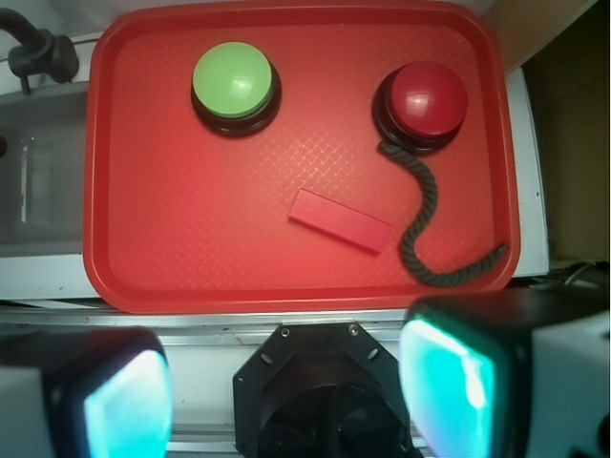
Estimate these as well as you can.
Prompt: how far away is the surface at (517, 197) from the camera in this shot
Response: The camera sees the surface at (517, 197) at a depth of 290 millimeters.

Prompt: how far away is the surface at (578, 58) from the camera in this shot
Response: The camera sees the surface at (578, 58) at a depth of 254 millimeters.

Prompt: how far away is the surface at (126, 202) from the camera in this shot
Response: The camera sees the surface at (126, 202) at a depth of 294 millimeters.

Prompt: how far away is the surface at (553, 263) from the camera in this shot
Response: The camera sees the surface at (553, 263) at a depth of 303 millimeters.

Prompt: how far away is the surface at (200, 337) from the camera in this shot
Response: The camera sees the surface at (200, 337) at a depth of 288 millimeters.

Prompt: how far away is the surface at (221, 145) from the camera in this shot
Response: The camera sees the surface at (221, 145) at a depth of 300 millimeters.

